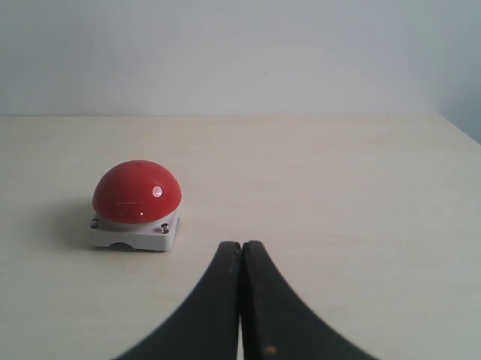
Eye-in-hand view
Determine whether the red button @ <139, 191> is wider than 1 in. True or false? true
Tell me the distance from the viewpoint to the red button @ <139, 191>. About 36 cm from the camera.
